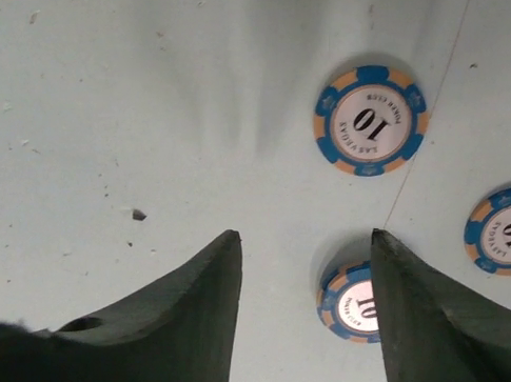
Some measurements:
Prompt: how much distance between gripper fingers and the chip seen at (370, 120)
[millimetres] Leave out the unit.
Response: 48

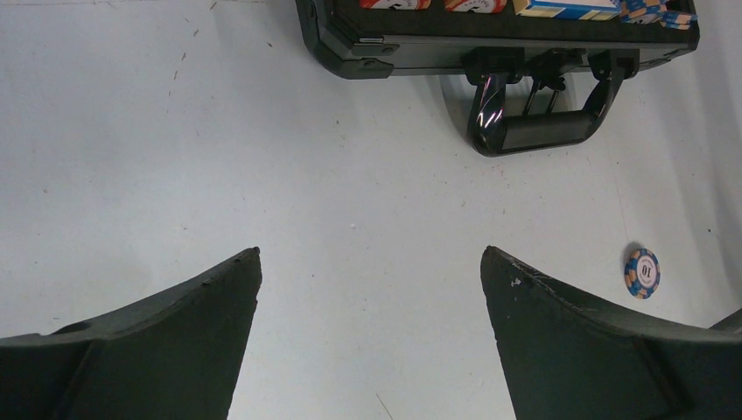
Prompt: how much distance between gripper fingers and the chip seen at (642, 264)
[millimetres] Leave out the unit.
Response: 295

